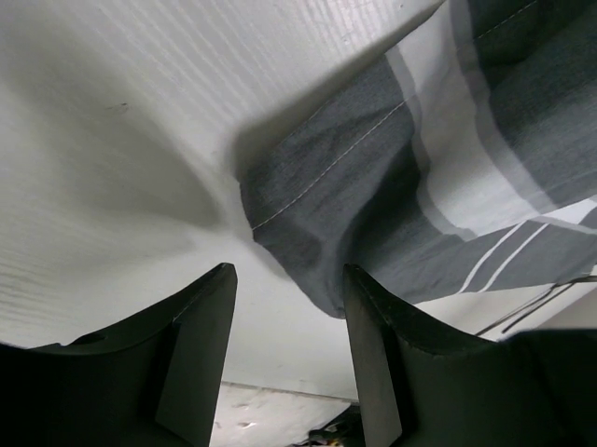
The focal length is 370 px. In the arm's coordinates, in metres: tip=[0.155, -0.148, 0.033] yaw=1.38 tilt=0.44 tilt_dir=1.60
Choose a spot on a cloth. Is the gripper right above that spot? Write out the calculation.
Cloth: at (442, 176)
Going straight down, the gripper lands at: (280, 256)
Error right in the picture ≈ 0.067 m
Error up in the picture ≈ 0.029 m
Picture right, in the arm's axes = (cos(yaw), sin(yaw)) = (cos(1.38), sin(1.38)) = (0.190, 0.982)
Picture up, in the arm's axes = (-sin(yaw), cos(yaw)) = (-0.982, 0.190)
Move = error right × picture right + error up × picture up = 0.067 × (0.190, 0.982) + 0.029 × (-0.982, 0.190) = (-0.016, 0.071) m
New position = tip + move = (0.155, -0.148) + (-0.016, 0.071) = (0.139, -0.077) m
Length of the move = √((-0.016)² + 0.071²) = 0.073 m
Lined up (within 0.02 m)? 0.073 ≥ 0.02, so no
